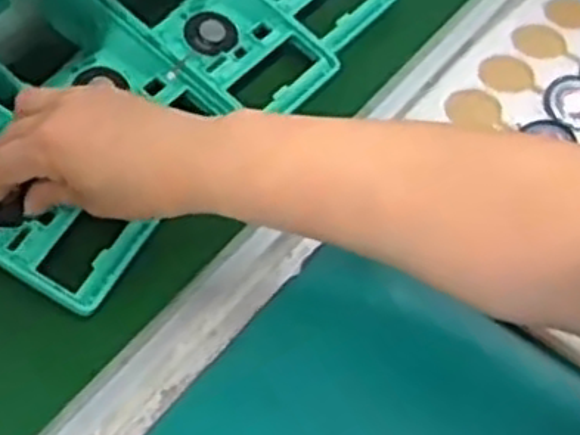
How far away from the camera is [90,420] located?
0.456 meters

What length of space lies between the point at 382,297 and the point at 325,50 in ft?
0.615

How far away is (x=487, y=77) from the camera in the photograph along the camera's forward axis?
59.0 cm

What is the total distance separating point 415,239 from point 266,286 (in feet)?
0.381

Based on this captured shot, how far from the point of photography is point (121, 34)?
59.1 cm

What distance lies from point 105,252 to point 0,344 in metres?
0.072

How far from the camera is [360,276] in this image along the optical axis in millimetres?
506

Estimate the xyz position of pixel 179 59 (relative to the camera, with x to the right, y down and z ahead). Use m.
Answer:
(-0.069, -0.098, 0.578)

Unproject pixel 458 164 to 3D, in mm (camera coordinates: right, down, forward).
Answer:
(73, -23, 406)

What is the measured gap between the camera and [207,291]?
50.8 centimetres

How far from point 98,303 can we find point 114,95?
11.5 cm

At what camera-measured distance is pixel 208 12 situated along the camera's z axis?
614mm

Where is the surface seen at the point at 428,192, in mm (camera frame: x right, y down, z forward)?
(60, -11, 408)

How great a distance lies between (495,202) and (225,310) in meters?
0.170

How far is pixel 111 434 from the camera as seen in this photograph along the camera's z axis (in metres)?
0.450

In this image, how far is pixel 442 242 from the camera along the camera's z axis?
407 mm

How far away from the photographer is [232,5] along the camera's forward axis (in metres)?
0.626
